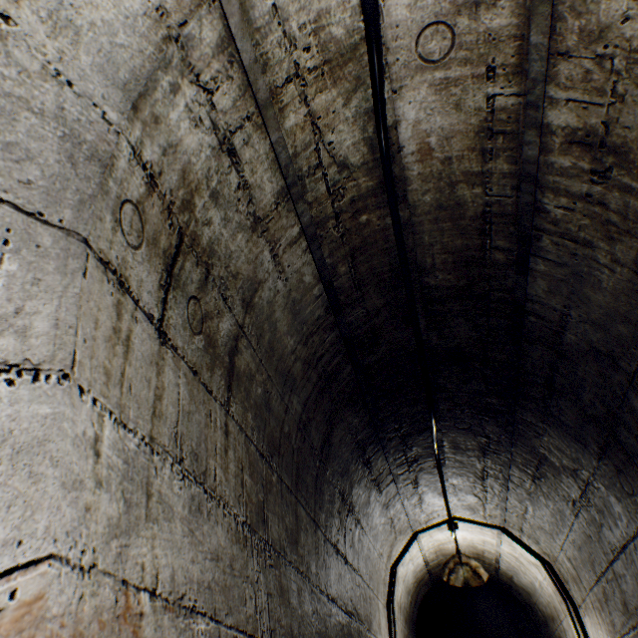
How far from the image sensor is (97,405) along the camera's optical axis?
2.43ft

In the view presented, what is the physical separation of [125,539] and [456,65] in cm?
164

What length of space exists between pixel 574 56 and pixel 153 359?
150 cm

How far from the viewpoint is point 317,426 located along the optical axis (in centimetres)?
183

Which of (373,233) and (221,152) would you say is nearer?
(221,152)

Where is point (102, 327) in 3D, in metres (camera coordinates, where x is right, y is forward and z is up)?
(-0.54, 0.79, -0.02)

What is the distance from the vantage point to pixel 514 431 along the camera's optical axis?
6.96 ft

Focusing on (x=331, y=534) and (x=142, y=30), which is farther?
(x=331, y=534)

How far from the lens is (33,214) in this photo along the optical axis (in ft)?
2.22

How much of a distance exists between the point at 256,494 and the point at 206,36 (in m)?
1.60

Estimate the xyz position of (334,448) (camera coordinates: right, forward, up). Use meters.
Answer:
(0.10, 2.01, -0.81)

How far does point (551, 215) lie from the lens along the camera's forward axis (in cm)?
121

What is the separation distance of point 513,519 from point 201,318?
3.39 m

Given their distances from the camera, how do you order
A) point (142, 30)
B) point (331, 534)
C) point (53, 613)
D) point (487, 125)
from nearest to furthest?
point (53, 613) < point (142, 30) < point (487, 125) < point (331, 534)

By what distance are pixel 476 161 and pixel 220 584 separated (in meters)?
1.70

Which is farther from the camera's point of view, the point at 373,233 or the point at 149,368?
the point at 373,233

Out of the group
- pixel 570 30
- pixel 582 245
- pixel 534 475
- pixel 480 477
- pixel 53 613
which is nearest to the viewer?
pixel 53 613

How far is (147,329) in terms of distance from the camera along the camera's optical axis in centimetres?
92

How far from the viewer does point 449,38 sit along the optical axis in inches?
39.4

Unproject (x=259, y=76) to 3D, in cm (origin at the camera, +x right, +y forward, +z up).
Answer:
(-19, 102, 77)

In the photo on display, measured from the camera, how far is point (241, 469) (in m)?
1.25

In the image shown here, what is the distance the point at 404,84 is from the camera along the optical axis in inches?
42.9

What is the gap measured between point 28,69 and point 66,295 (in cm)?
47
